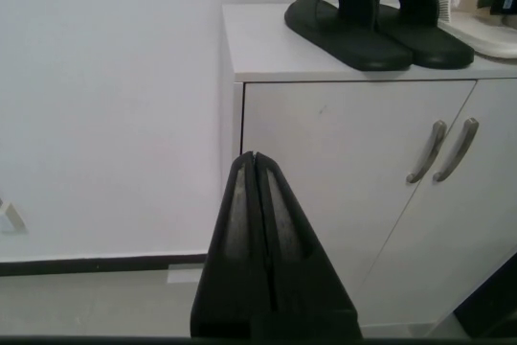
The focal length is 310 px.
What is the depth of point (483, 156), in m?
0.377
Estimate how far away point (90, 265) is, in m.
0.823
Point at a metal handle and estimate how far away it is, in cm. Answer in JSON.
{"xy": [471, 125], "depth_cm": 32.5}
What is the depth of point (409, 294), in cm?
57.9
